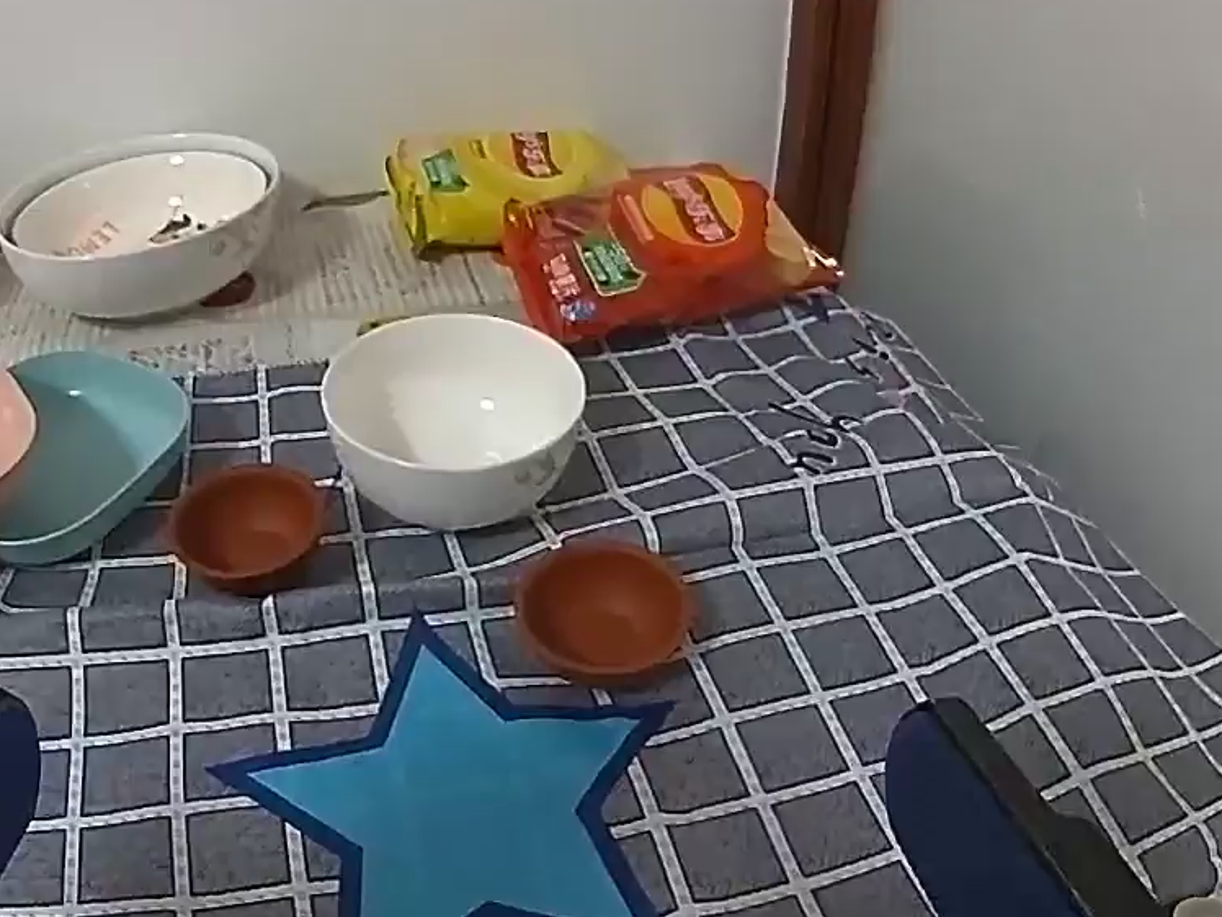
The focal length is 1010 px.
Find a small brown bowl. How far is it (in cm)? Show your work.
Position in the image: (600, 608)
Edge pixels: (517, 612), (691, 612)
Apparent span = 691 - 517 = 174 px
Real span ≈ 7.1 cm
Distance = focal length × real span / apparent span = 1010 × 7.1 / 174 = 41.2 cm
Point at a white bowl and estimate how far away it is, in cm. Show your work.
Position in the image: (454, 416)
Edge pixels: (329, 421), (580, 421)
Apparent span = 580 - 329 = 251 px
Real span ≈ 11.8 cm
Distance = focal length × real span / apparent span = 1010 × 11.8 / 251 = 47.5 cm
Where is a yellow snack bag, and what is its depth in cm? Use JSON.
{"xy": [454, 187], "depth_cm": 66.6}
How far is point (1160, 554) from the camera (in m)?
0.503
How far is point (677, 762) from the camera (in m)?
0.361
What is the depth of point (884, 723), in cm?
37.0
